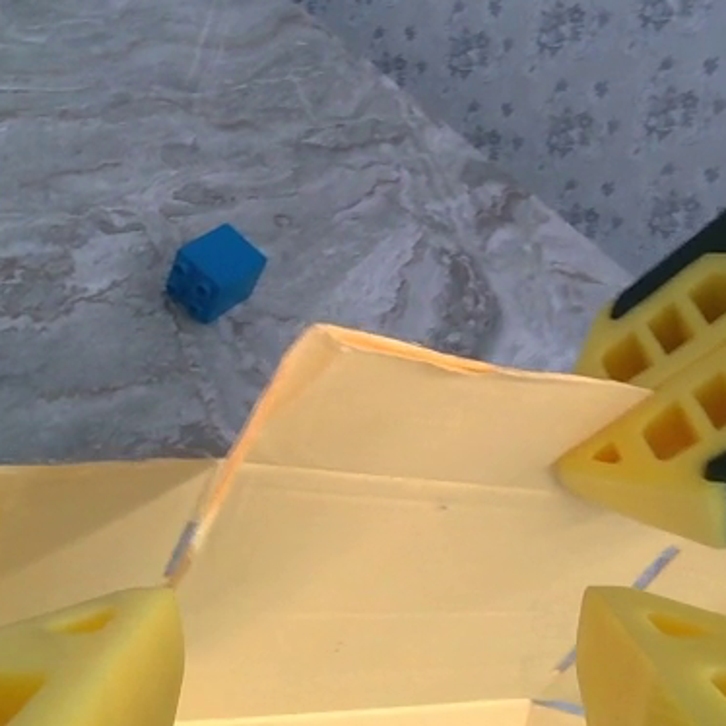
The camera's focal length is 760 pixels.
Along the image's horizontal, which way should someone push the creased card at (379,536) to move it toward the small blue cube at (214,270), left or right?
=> left
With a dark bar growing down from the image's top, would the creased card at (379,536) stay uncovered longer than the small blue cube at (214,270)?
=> yes
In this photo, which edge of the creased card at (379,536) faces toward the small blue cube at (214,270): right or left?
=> left
